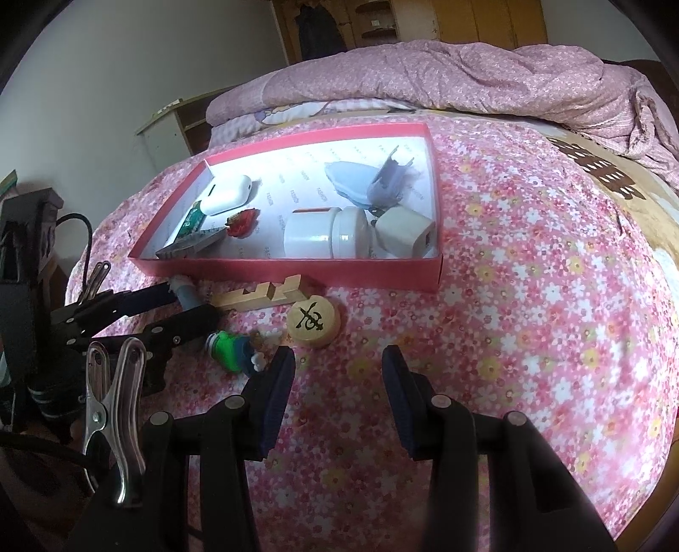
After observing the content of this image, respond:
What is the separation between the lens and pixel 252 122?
27.99 inches

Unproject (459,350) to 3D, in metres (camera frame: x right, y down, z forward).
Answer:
(0.063, 0.034, 0.125)

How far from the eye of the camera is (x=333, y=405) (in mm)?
125

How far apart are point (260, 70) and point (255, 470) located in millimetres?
3151

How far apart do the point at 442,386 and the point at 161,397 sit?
18.7 centimetres

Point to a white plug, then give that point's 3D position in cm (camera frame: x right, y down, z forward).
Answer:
[403, 234], at (3.6, -2.9, 14.4)

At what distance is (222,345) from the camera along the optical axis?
137 mm

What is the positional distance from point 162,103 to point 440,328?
6.646 ft

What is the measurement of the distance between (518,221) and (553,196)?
0.052 metres

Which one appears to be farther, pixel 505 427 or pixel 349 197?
pixel 349 197

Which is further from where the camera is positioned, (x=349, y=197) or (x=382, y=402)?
(x=349, y=197)

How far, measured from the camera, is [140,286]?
0.223m

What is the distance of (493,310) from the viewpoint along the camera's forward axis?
0.430 ft

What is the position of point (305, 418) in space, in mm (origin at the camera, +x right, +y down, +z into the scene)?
(-18, 70, 124)

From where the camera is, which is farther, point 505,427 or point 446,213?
point 446,213

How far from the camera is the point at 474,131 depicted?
33.5 cm

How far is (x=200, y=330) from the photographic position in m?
0.149

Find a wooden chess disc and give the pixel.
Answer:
(314, 322)

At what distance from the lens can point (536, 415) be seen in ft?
0.300
